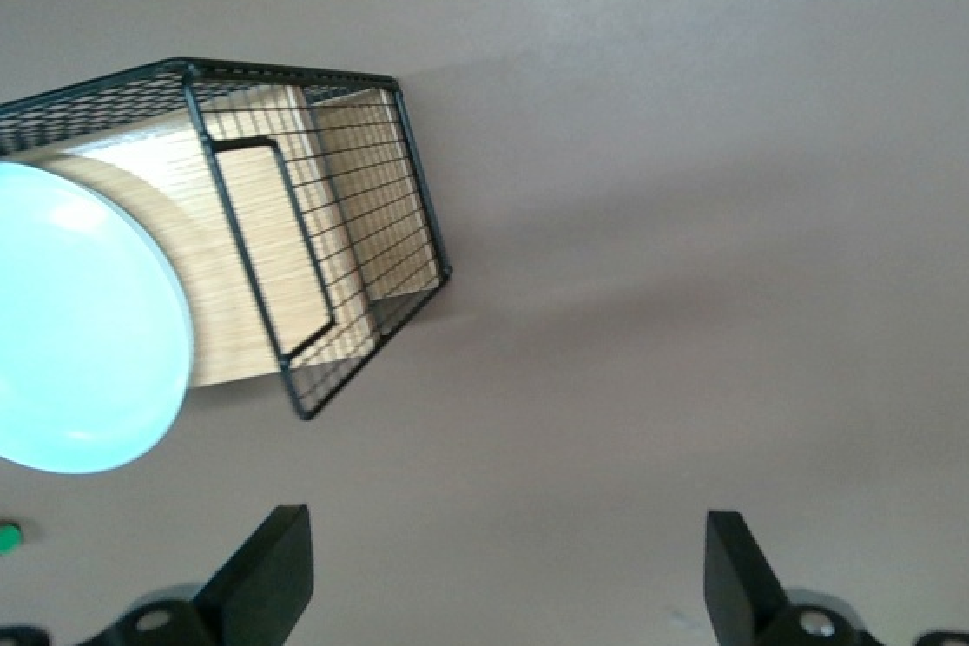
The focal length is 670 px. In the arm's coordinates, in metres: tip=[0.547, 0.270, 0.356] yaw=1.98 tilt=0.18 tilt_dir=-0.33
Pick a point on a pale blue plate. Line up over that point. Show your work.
Pale blue plate: pixel (70, 323)
Where the gripper would land: (598, 244)
Error right in the picture: about -0.303 m
Error up in the picture: about -0.020 m
Picture right, in the arm's axes = (cos(yaw), sin(yaw)) = (cos(1.98), sin(1.98)) = (-0.398, 0.917)
Picture up, in the arm's axes = (-sin(yaw), cos(yaw)) = (-0.917, -0.398)
Move = error right * picture right + error up * picture up = -0.303 * (-0.398, 0.917) + (-0.020) * (-0.917, -0.398) = (0.139, -0.270) m
Target = tip + move = (0.547, 0.270) + (0.139, -0.270) = (0.686, 0.000) m
Length of the move = sqrt(0.139^2 + (-0.270)^2) = 0.304 m
Already lined up (within 0.02 m)? 0.304 >= 0.02, so no
